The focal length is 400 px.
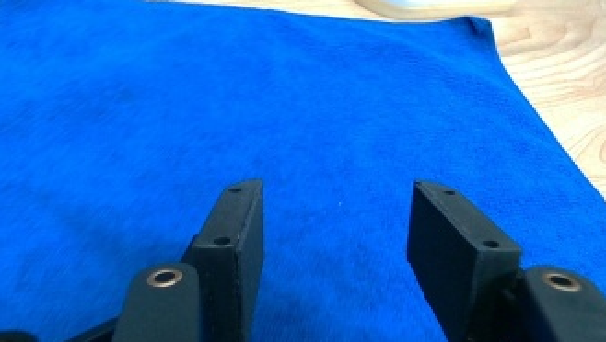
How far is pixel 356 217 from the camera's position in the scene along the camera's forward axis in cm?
16.8

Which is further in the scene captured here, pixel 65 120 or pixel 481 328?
pixel 65 120

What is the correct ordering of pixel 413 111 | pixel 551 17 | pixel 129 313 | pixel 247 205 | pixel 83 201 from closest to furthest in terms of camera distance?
pixel 129 313 < pixel 247 205 < pixel 83 201 < pixel 413 111 < pixel 551 17

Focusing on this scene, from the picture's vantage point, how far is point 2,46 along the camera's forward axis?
17.8cm

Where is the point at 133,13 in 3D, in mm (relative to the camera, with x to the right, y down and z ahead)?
(-90, -83, 214)

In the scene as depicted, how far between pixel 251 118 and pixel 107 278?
9.4 cm

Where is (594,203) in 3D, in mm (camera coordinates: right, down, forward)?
(149, 17, 204)

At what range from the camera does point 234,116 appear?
187 millimetres

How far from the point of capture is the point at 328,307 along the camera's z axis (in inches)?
5.52

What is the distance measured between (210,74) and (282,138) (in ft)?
0.17

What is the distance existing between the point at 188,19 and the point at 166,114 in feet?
0.24

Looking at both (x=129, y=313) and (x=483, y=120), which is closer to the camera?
(x=129, y=313)

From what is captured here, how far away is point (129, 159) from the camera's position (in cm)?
15.9

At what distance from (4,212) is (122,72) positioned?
81 mm

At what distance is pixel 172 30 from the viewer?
21.4cm

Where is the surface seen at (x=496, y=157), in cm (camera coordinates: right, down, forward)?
(10.2, -0.7, 21.2)

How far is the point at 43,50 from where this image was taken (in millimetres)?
182

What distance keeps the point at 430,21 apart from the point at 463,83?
0.08m

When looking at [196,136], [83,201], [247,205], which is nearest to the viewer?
[247,205]

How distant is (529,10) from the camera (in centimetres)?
35.9

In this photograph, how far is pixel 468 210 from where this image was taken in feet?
0.29

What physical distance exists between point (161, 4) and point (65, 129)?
10.2 cm

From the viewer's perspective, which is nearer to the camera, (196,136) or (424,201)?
(424,201)
